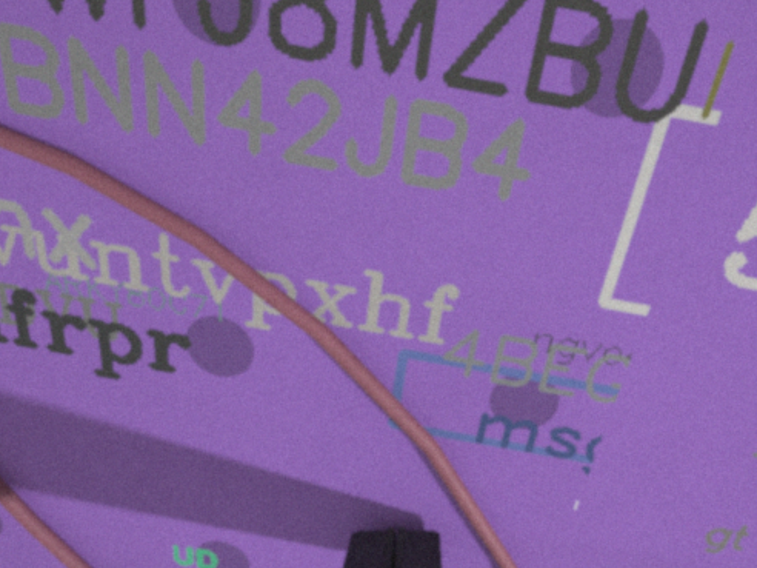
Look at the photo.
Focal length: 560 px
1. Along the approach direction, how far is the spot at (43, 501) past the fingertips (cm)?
Approx. 0.6 centimetres.
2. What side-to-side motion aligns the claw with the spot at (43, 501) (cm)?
Left by 7.3 centimetres.
